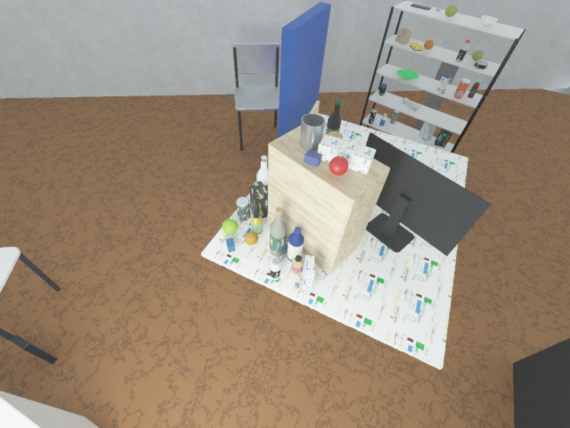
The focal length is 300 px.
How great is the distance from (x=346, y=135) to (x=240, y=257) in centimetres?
122.4

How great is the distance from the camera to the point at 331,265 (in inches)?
52.92

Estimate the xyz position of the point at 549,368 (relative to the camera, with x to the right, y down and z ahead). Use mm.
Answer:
(1336, 782, 1520)

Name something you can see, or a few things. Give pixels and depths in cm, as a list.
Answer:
- can (243, 209): 150.8 cm
- monitor (420, 202): 133.3 cm
- bottle (295, 243): 132.3 cm
- block (313, 158): 109.8 cm

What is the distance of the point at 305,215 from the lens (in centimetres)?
128.1

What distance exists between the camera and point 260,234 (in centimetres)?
153.6

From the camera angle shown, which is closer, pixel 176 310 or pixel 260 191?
pixel 260 191

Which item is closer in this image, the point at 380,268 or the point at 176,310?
the point at 380,268

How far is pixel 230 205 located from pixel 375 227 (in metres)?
1.332

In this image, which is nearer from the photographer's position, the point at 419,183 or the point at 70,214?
the point at 419,183

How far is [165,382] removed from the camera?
1655 millimetres

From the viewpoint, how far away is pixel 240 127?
9.211 ft

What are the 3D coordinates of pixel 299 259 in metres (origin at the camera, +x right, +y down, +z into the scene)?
(0.064, 0.201, 1.315)

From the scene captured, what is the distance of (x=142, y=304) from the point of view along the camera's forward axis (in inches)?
76.08

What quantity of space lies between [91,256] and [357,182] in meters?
2.000

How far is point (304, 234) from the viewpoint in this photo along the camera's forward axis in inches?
54.04

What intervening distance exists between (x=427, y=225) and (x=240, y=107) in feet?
6.380

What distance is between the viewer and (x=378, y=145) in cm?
135.9
